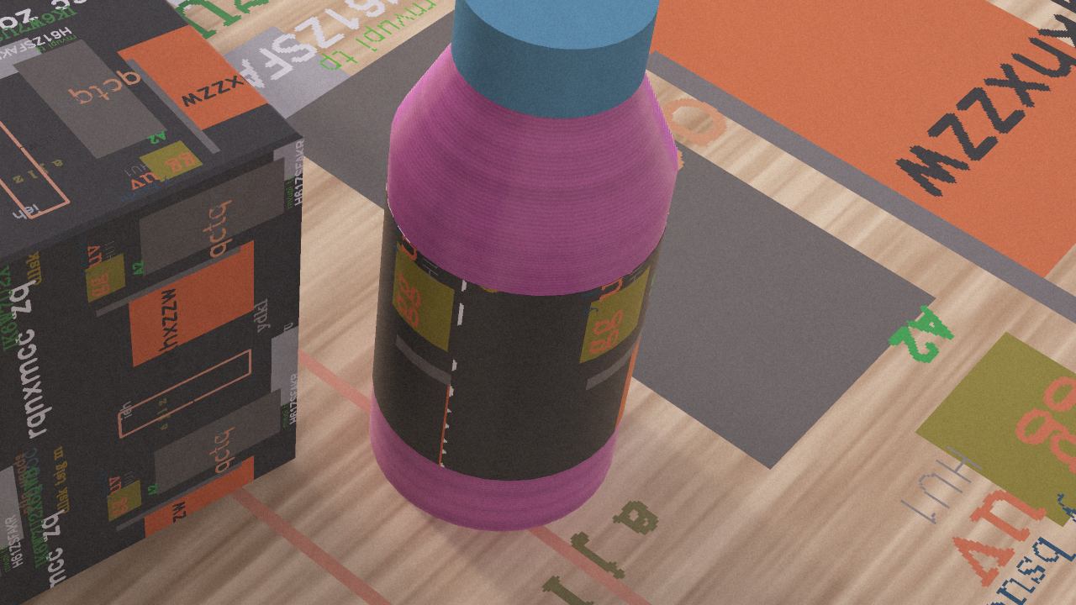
Of the bottle at x=519, y=259 and point x=370, y=549, the more distant from the viewpoint is point x=370, y=549.
Looking through the camera, point x=418, y=314 is about 11.7 inches away.
Seen from the camera, point x=77, y=207 lies at a depth of 10.3 inches.
Comparing how far point x=81, y=401 and point x=885, y=107 are from the camera, the farther is point x=885, y=107.
